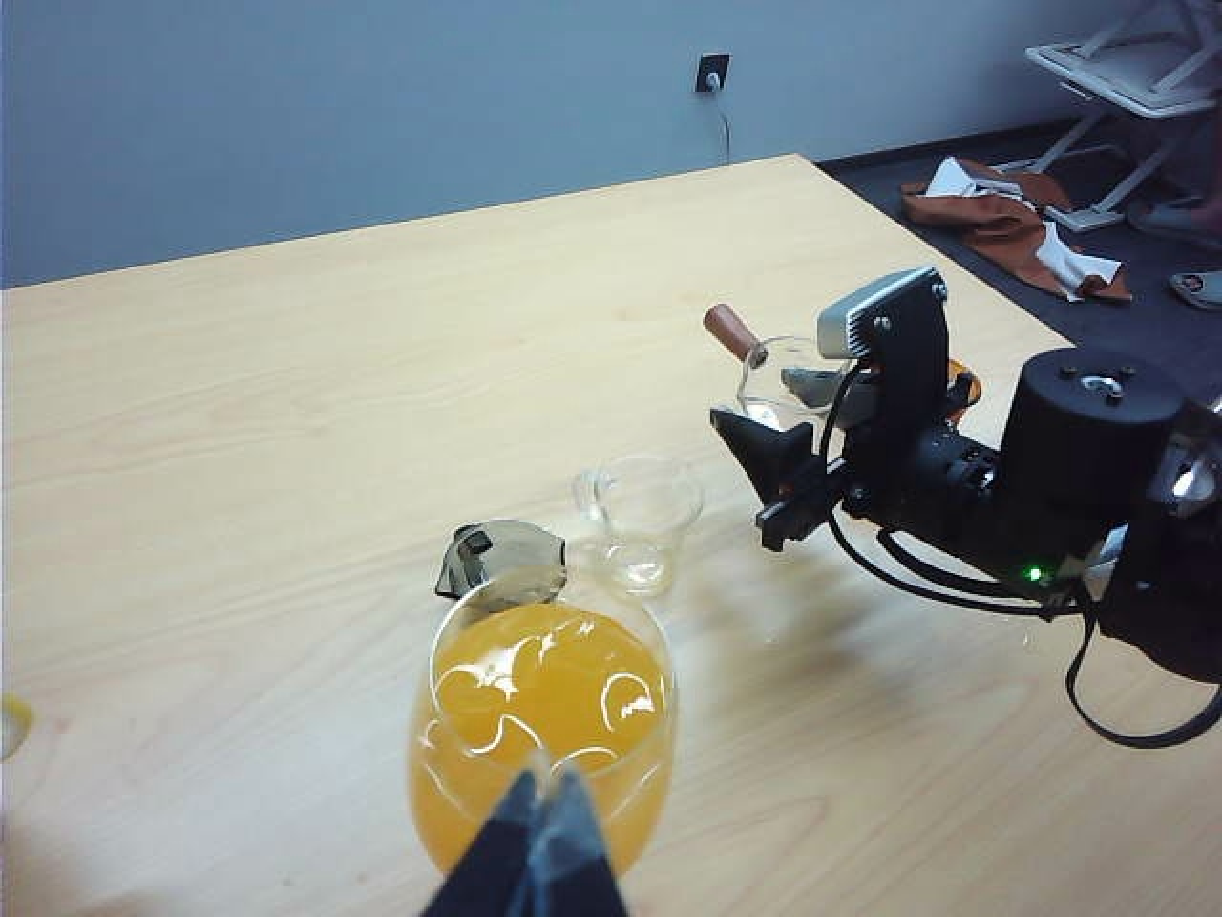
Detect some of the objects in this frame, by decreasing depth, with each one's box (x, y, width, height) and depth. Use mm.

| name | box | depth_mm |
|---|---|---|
| gray shoe | [1127, 203, 95, 47] | 2888 |
| brown cloth | [901, 159, 231, 143] | 2692 |
| white folding stool | [997, 0, 225, 231] | 2652 |
| black power outlet | [695, 53, 36, 39] | 2270 |
| clear glass cup | [573, 455, 130, 141] | 545 |
| brown wooden handle | [703, 304, 57, 57] | 520 |
| clear glass cup | [737, 336, 111, 94] | 471 |
| yellow round object | [2, 693, 30, 67] | 301 |
| clear glass cup | [409, 567, 269, 308] | 216 |

